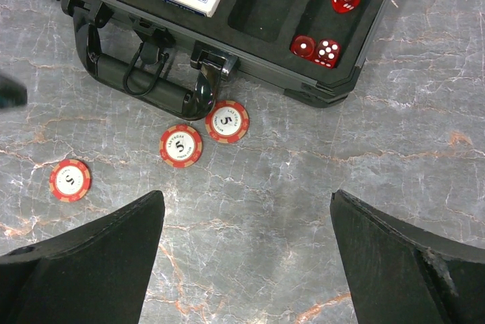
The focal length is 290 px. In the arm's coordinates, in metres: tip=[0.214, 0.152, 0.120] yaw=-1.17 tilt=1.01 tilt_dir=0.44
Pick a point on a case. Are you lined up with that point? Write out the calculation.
Case: at (238, 40)
Going straight down, the gripper lands at: (255, 197)
Offset right in the image ≈ -0.011 m
Offset up in the image ≈ 0.117 m
Image right, in the arm's axes = (cos(yaw), sin(yaw)) = (cos(-1.17), sin(-1.17)) = (0.390, -0.921)
Image up, in the arm's axes = (-sin(yaw), cos(yaw)) = (0.921, 0.390)
Move = offset right * image right + offset up * image up = -0.011 * (0.390, -0.921) + 0.117 * (0.921, 0.390) = (0.103, 0.056) m
New position = tip + move = (0.214, 0.152) + (0.103, 0.056) = (0.317, 0.208) m
Length of the move = sqrt(0.103^2 + 0.056^2) = 0.117 m
Lined up (within 0.02 m)? 0.117 >= 0.02, so no
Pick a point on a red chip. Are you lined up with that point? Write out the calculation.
Red chip: at (180, 140)
Going straight down, the gripper lands at: (255, 197)
Offset right in the image ≈ -0.069 m
Offset up in the image ≈ 0.052 m
Image right, in the arm's axes = (cos(yaw), sin(yaw)) = (cos(-1.17), sin(-1.17)) = (0.390, -0.921)
Image up, in the arm's axes = (-sin(yaw), cos(yaw)) = (0.921, 0.390)
Move = offset right * image right + offset up * image up = -0.069 * (0.390, -0.921) + 0.052 * (0.921, 0.390) = (0.021, 0.084) m
New position = tip + move = (0.214, 0.152) + (0.021, 0.084) = (0.235, 0.236) m
Length of the move = sqrt(0.021^2 + 0.084^2) = 0.087 m
Lined up (within 0.02 m)? 0.087 >= 0.02, so no
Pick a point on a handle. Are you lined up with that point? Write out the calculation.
Handle: at (188, 104)
Going straight down, the gripper lands at: (255, 197)
Offset right in the image ≈ -0.057 m
Offset up in the image ≈ 0.078 m
Image right, in the arm's axes = (cos(yaw), sin(yaw)) = (cos(-1.17), sin(-1.17)) = (0.390, -0.921)
Image up, in the arm's axes = (-sin(yaw), cos(yaw)) = (0.921, 0.390)
Move = offset right * image right + offset up * image up = -0.057 * (0.390, -0.921) + 0.078 * (0.921, 0.390) = (0.050, 0.083) m
New position = tip + move = (0.214, 0.152) + (0.050, 0.083) = (0.264, 0.235) m
Length of the move = sqrt(0.050^2 + 0.083^2) = 0.097 m
Lined up (within 0.02 m)? 0.097 >= 0.02, so no
